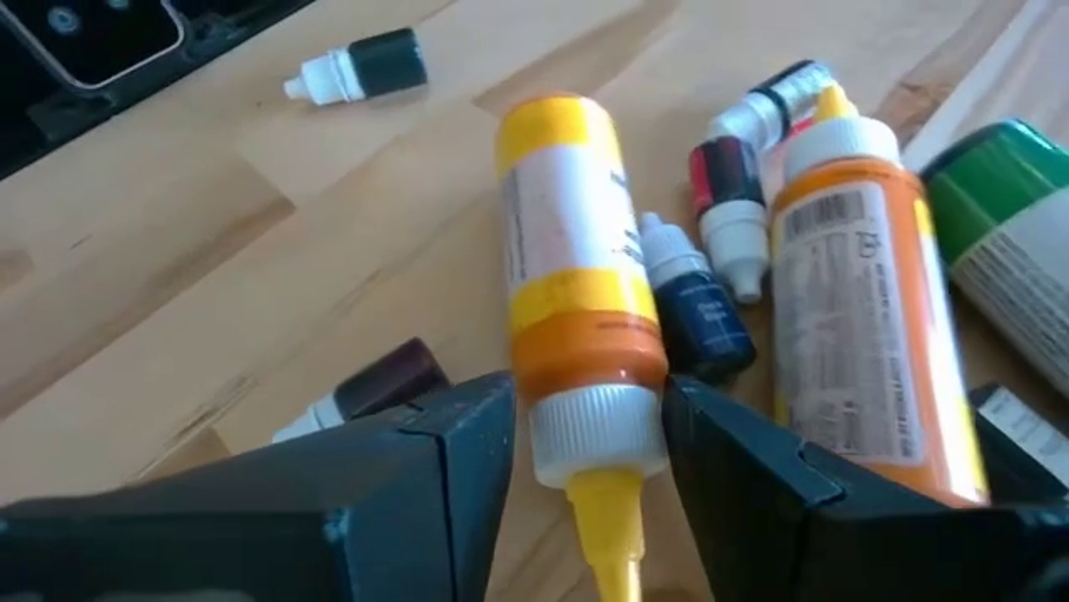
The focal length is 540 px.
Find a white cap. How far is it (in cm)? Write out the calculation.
Position in the image: (595, 423)
Edge pixels: (532, 442), (660, 425)
Apparent size = sqrt((660 - 532)^2 + (442 - 425)^2) = 129 px
True size ≈ 2.5 cm
Distance from the camera = focal length * true size / apparent size = 540 * 2.5 / 129 = 10.5 cm
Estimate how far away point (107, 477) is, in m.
0.13
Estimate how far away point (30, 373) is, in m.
0.15
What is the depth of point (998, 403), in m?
0.11
